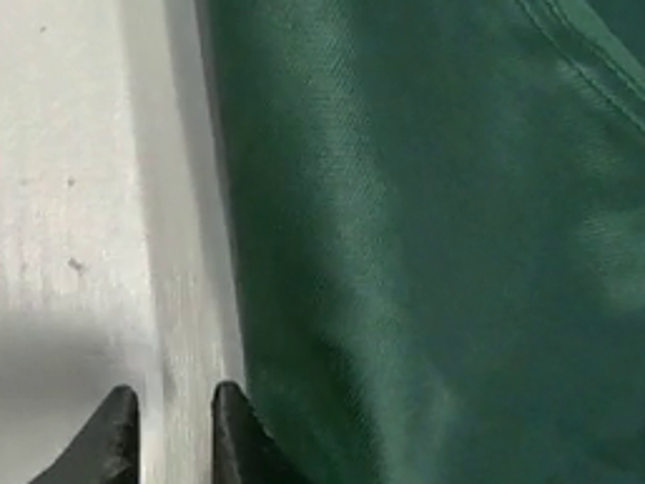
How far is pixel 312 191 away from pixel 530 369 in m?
0.07

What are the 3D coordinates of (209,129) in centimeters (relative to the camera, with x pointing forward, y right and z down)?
(15.8, -1.8, -1.8)

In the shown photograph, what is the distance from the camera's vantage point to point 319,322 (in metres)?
0.17

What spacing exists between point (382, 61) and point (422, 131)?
1.5cm

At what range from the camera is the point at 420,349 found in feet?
0.59

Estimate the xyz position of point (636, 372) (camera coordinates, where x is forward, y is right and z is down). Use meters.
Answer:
(0.220, 0.066, 0.028)

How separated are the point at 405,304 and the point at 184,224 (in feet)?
0.15

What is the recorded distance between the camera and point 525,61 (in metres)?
0.19

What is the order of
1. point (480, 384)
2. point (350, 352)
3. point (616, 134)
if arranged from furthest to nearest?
1. point (616, 134)
2. point (480, 384)
3. point (350, 352)

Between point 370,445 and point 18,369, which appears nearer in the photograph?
point 18,369

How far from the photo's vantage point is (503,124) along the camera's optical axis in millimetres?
191

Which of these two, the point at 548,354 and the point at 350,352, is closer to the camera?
the point at 350,352

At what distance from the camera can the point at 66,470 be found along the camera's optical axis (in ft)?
0.35

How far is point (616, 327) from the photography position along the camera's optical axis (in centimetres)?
21.6

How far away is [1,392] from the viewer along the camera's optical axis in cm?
14.0

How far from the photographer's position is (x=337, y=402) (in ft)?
0.56

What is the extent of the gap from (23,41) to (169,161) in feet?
0.10

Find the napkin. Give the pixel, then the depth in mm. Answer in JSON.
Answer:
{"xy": [565, 126], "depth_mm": 203}
